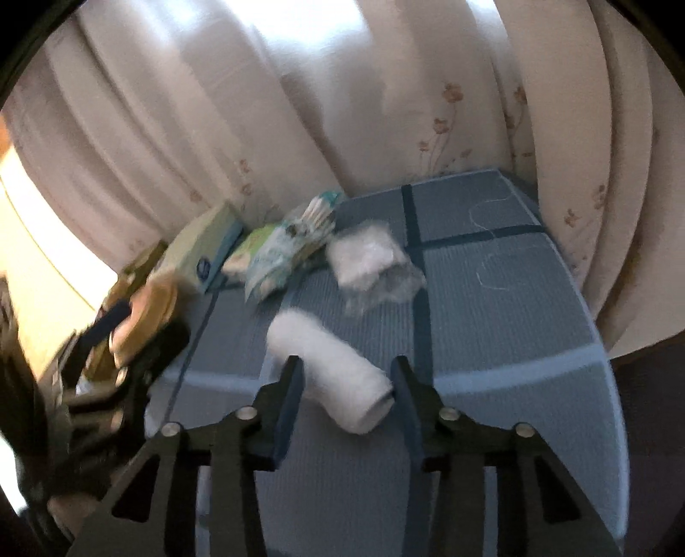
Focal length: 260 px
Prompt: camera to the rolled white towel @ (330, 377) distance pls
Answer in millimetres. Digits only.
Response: 111

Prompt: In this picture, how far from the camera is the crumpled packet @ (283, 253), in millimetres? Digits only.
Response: 193

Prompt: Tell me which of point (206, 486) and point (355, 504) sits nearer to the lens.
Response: point (355, 504)

